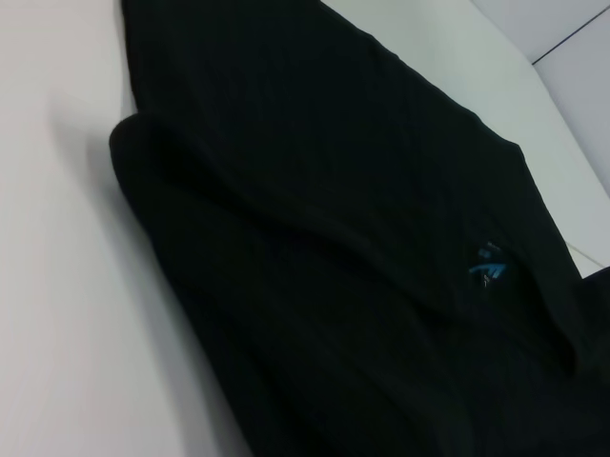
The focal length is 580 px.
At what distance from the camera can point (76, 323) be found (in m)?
0.175

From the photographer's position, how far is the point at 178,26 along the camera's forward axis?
0.986 feet

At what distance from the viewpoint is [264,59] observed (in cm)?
35.9

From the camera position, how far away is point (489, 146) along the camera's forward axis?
0.579 meters

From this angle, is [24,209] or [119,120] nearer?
[24,209]

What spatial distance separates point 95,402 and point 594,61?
1120 millimetres

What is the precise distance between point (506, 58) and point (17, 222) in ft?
3.095

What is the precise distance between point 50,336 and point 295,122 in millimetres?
218

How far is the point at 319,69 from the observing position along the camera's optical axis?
1.364 feet

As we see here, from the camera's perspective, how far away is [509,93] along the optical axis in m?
0.833

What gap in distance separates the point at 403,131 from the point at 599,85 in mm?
747

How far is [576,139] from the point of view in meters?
1.036

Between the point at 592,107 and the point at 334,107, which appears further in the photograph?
the point at 592,107

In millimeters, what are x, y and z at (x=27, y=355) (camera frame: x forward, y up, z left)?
(160, -34, 74)

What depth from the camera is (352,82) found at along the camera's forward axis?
444 millimetres

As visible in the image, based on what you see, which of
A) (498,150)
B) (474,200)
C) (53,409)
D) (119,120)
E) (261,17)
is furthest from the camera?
(498,150)

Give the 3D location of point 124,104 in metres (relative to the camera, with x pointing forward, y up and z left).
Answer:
(0.244, 0.054, 0.072)

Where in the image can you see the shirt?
[334,239]
